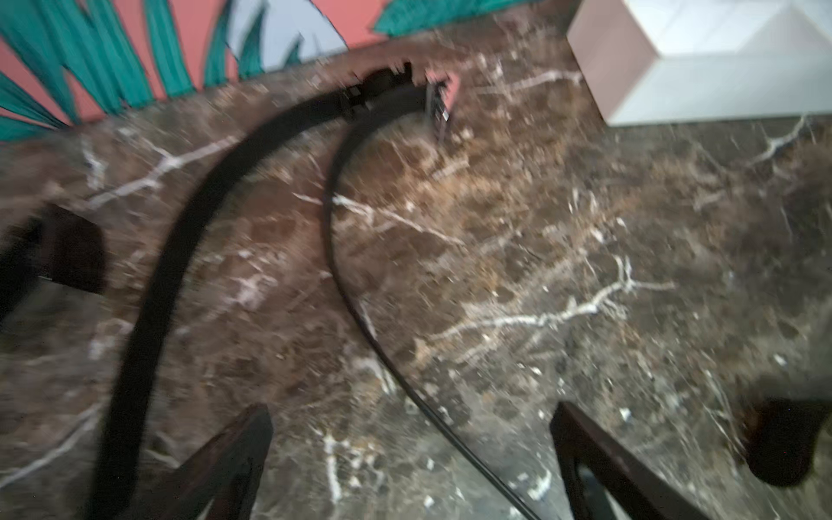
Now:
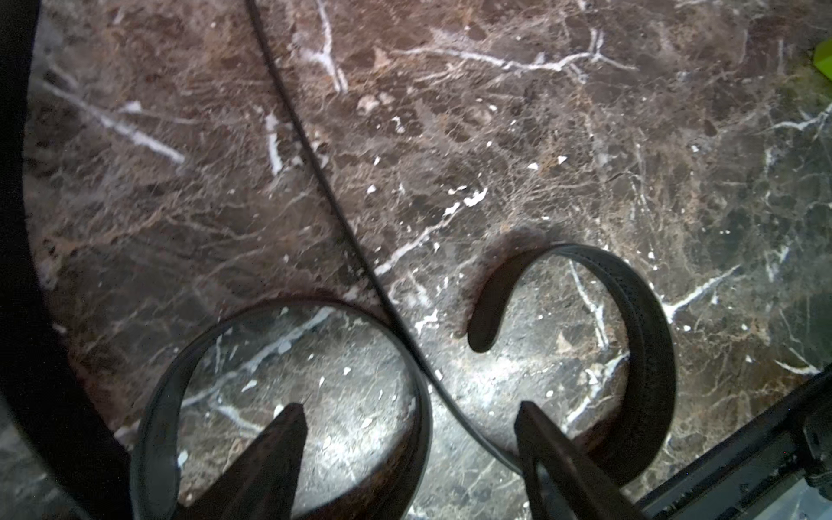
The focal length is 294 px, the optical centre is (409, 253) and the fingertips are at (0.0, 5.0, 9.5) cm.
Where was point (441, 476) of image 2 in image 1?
out of view
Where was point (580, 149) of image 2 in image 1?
[642, 395]
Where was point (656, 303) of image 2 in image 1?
out of view
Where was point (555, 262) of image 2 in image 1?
out of view
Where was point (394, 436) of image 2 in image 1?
out of view
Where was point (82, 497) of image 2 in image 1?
out of view
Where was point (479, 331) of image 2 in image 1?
out of view
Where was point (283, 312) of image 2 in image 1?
out of view
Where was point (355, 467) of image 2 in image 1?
out of view
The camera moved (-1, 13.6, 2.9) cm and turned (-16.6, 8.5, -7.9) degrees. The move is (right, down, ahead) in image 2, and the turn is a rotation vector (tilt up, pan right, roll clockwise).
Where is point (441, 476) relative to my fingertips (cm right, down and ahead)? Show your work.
In image 1: out of view, so can't triangulate
Estimated depth ≈ 19.7 cm
Right of the camera ≈ 2.1 cm
Down from the camera ≈ 14.1 cm
From the fingertips = (right, down, depth) − fingertips = (2.1, 14.1, 19.7) − (0.0, 5.0, 9.5) = (2.1, 9.1, 10.2) cm
Between the fingers? no
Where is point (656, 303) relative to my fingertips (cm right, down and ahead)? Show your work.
In image 1: out of view, so can't triangulate
Estimated depth ≈ 21.7 cm
Right of the camera ≈ 18.3 cm
Down from the camera ≈ 3.5 cm
From the fingertips = (right, down, depth) − fingertips = (18.3, 3.5, 21.7) − (0.0, 5.0, 9.5) = (18.3, -1.5, 12.2) cm
Between the fingers? no
